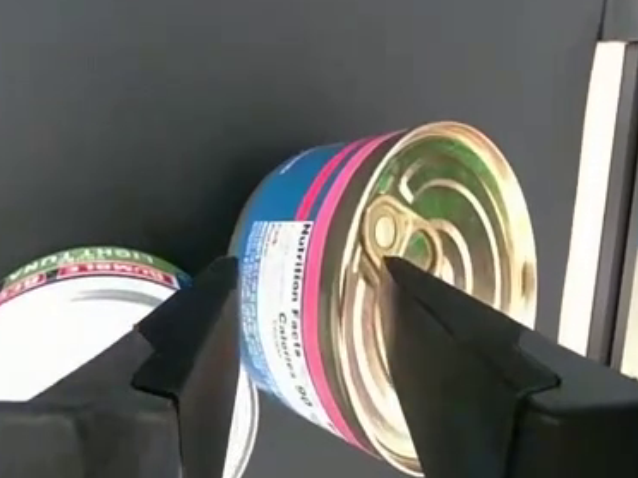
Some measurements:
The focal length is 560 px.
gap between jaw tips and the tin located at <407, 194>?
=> 1.8 inches
